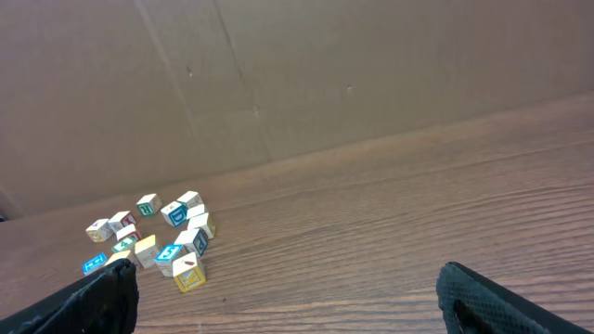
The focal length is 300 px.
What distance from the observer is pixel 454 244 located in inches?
12.57

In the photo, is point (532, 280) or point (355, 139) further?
point (355, 139)

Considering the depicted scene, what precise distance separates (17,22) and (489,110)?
941mm

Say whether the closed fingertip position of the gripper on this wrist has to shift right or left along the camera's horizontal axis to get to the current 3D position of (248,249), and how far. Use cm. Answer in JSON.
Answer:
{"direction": "left", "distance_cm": 6.3}

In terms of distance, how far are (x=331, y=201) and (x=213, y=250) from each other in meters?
0.188

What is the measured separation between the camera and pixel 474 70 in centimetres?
53.4

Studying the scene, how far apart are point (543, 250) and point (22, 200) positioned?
46.17 inches

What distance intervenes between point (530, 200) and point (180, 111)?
61.0 centimetres

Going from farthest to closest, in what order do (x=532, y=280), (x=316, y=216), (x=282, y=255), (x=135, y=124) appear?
(x=135, y=124)
(x=316, y=216)
(x=282, y=255)
(x=532, y=280)

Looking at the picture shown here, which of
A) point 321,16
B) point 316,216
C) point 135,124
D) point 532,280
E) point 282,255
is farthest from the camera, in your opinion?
point 135,124

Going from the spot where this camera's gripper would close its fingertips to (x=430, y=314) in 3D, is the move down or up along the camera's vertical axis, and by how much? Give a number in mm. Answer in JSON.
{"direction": "down", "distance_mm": 95}

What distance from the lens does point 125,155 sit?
713mm

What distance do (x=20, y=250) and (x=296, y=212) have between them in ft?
2.007

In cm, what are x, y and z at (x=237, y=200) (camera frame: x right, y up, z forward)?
(-10.3, -6.4, 54.6)

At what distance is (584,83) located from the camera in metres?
0.526

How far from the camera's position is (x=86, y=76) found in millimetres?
630

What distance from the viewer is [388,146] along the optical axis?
0.566 metres

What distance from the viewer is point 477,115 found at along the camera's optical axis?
1.869ft

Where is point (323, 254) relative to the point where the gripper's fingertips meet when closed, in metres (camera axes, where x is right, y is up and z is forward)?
(0.035, -0.072, 0.268)

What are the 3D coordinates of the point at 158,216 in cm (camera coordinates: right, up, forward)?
(-26.3, -9.8, 58.0)

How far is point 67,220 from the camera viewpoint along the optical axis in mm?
700

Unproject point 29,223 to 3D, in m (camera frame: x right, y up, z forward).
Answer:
(-0.678, -0.147, 0.763)

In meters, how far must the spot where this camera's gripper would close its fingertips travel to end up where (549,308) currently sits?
0.260

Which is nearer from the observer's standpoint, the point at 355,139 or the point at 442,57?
the point at 442,57

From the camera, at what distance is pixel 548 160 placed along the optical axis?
0.394m

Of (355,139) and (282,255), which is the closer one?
(282,255)

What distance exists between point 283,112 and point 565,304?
492 millimetres
